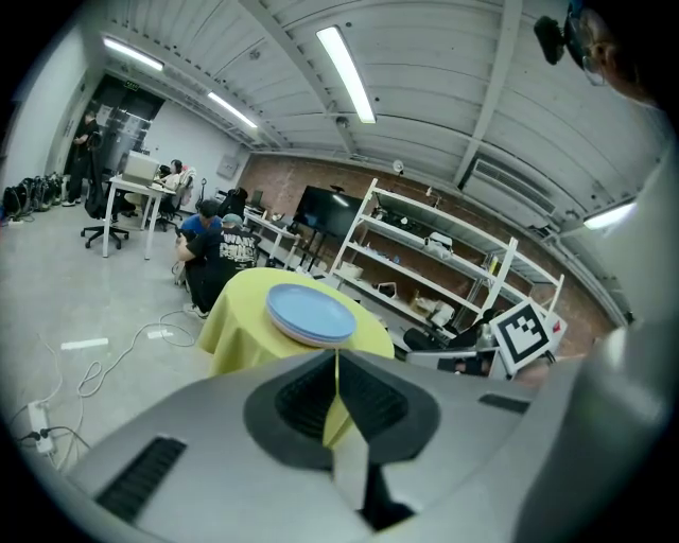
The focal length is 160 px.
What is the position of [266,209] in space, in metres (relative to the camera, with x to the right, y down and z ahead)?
(-1.734, -1.544, 3.643)

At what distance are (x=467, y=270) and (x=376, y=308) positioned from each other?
1.484 meters

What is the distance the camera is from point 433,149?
182.6cm

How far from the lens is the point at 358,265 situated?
270.6 centimetres

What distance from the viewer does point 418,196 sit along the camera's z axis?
93.14 inches

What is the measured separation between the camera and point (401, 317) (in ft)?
7.853

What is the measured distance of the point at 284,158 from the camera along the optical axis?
11.642 feet

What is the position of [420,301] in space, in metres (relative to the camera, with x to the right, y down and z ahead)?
(0.996, 0.360, 1.757)

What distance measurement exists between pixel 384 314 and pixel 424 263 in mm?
1036

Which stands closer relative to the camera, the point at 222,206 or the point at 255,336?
the point at 255,336

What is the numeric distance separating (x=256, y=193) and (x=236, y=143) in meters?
2.369

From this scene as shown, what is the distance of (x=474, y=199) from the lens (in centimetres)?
190.0

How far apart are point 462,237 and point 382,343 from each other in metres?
2.317

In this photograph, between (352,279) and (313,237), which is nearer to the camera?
(352,279)

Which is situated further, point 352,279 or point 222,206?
point 222,206

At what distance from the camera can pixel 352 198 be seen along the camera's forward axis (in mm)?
2339

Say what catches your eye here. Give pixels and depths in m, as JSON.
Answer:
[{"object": "plates", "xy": [310, 313], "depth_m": 0.451}]

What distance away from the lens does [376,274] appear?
2.586 metres
